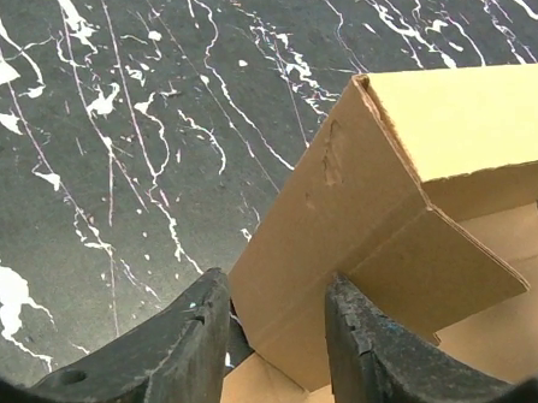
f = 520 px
**Question:** The box @ column 476, row 164 left of the gripper? Reply YES or NO.
**Answer:** NO

**Question:** If I'm looking through this camera, how far away is the box @ column 476, row 164, in m?
**Answer:** 0.121

